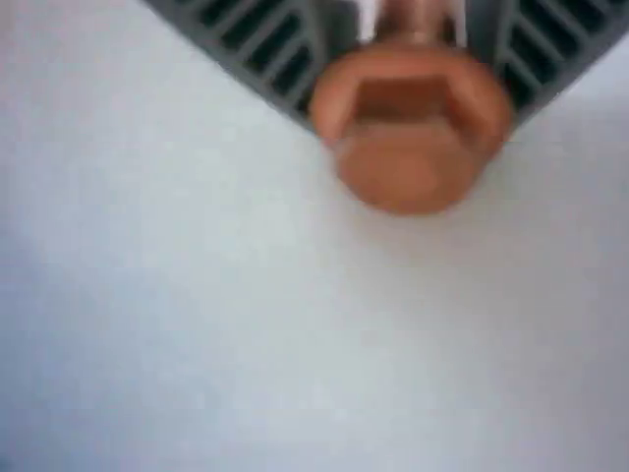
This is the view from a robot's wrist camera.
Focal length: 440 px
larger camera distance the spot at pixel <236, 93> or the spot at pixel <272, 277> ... spot at pixel <272, 277>
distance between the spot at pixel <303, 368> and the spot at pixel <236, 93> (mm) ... 98
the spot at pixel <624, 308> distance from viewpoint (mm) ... 149
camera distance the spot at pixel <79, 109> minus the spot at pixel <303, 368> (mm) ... -53
